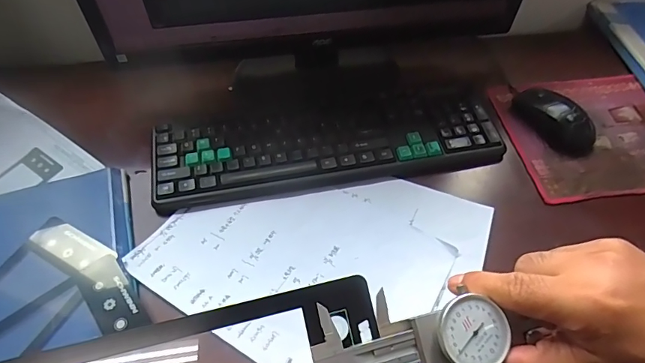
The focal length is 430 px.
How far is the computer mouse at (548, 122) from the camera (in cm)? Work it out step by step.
Opposite edges: (524, 90), (591, 150)
Physical span: about 12.0 cm
Apparent span = sqrt((591 - 524)^2 + (150 - 90)^2) = 90 px
Distance = focal length * physical span / apparent span = 430 * 12.0 / 90 = 57.3 cm
